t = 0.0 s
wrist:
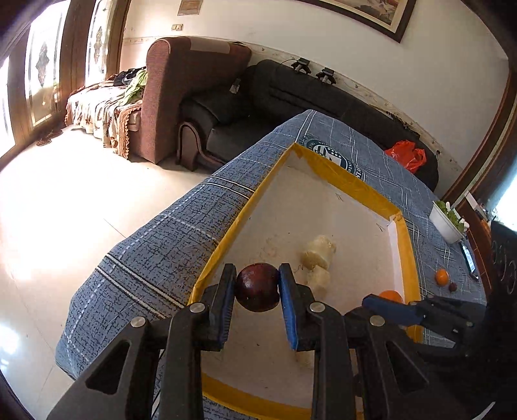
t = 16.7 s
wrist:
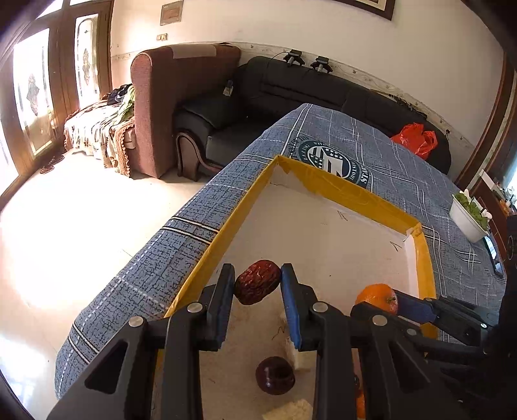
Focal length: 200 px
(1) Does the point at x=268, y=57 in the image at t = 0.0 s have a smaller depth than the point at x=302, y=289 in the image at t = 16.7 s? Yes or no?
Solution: No
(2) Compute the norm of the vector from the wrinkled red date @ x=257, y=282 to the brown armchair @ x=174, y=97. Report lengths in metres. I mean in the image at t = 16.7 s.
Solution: About 1.255 m
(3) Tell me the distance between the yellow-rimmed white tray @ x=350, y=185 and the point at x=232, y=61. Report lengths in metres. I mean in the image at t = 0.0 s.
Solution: About 1.485 m
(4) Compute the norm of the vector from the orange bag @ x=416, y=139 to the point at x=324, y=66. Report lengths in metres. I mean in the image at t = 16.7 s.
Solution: About 0.860 m
